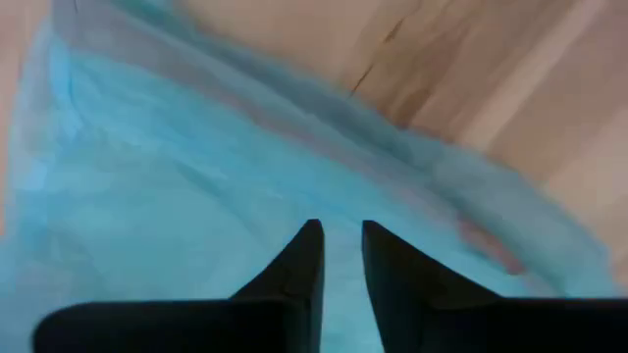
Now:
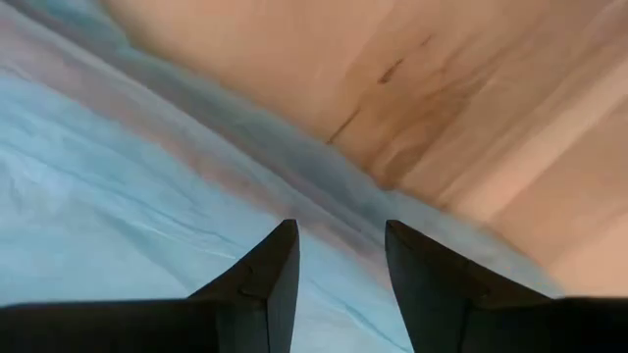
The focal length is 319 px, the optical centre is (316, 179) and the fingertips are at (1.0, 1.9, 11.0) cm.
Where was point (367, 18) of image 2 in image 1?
out of view
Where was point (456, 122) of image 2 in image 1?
[451, 66]
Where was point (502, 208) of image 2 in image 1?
[497, 135]
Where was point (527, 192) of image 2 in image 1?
[515, 119]
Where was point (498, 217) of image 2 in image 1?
[494, 144]
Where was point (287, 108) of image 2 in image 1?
[316, 71]
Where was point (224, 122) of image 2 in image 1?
[275, 83]
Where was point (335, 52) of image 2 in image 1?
[349, 21]
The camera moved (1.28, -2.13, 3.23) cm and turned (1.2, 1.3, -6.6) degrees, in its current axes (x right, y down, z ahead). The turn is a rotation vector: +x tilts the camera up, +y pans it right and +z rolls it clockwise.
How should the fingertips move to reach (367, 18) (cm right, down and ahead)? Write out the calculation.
Same point in image 1: out of view, so can't triangulate
Depth ≈ 10.4 cm
Right of the camera = (x - centre x) * depth / focal length = (367 - 316) * 10.4 / 319 = 1.7 cm
Down from the camera = (y - centre y) * depth / focal length = (18 - 179) * 10.4 / 319 = -5.2 cm
From the fingertips = (right, down, depth) - fingertips = (1.7, -5.2, 10.4) - (1.0, 1.9, 11.0) = (0.7, -7.1, -0.6) cm
Would closing now pinch that exact spot? no
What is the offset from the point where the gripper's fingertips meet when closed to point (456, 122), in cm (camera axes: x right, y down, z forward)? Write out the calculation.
Same point in image 1: (451, 66)
Lens distortion: small
Without the rotation = (451, 66) rotated by (-1.2, -1.3, 6.6) degrees = (453, 90)
Disparity in y = 90 - 122 = -32 px
Pixels from centre = 90 - 179 = -89 px
Depth = (focal length * move down - pixels from centre * move ahead) / disparity = (319 * (-2.13) - (-89) * 3.23) / (-32) = (-679.47 - (-287.47)) / (-32) = -392 / (-32) = 12.2 cm
Right of the camera = (x - centre x) * depth / focal length = (456 - 316) * 12.2 / 319 = 5.4 cm
Down from the camera = (y - centre y) * depth / focal length = (122 - 179) * 12.2 / 319 = -2.2 cm
From the fingertips = (right, down, depth) - fingertips = (5.4, -2.2, 12.2) - (1.0, 1.9, 11.0) = (4.4, -4.1, 1.2) cm
Would closing now pinch that exact spot? no
